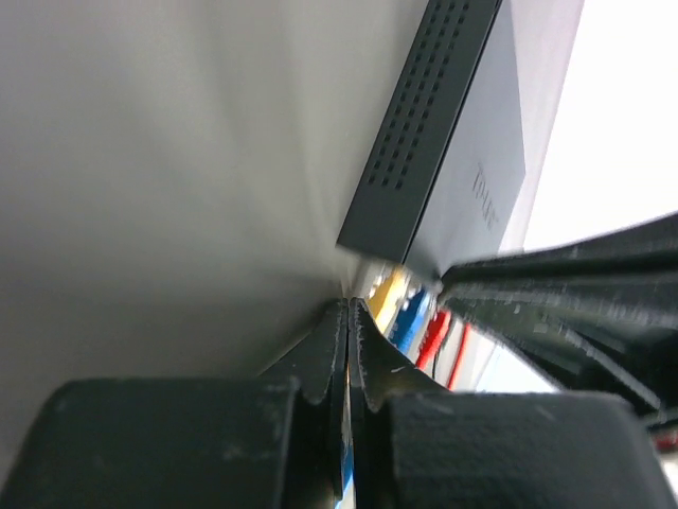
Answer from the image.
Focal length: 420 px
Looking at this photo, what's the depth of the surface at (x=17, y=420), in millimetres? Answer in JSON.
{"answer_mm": 66}
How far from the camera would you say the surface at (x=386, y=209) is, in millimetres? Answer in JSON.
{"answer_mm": 139}
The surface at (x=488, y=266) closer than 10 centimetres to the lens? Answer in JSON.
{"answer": false}
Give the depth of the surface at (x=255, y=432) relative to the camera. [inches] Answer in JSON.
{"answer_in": 1.2}
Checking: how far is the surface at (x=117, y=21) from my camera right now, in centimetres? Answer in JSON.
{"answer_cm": 6.4}
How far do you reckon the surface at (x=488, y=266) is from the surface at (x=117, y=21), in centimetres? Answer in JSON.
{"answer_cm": 14.0}
